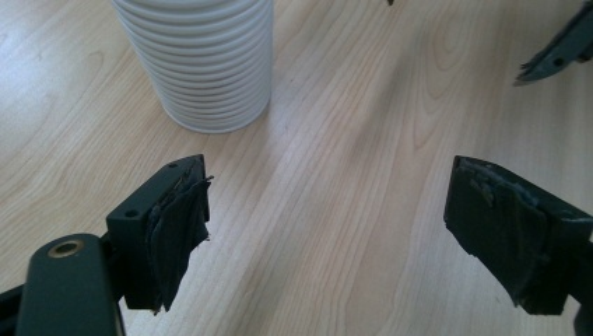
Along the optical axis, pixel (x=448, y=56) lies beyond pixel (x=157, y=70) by 8.8 cm.
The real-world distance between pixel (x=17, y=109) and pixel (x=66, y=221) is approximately 8.5 cm.
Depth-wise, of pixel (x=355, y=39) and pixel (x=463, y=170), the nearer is pixel (x=463, y=170).
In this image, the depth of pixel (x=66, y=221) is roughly 15.8 cm.
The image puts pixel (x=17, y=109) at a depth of 18.4 cm.
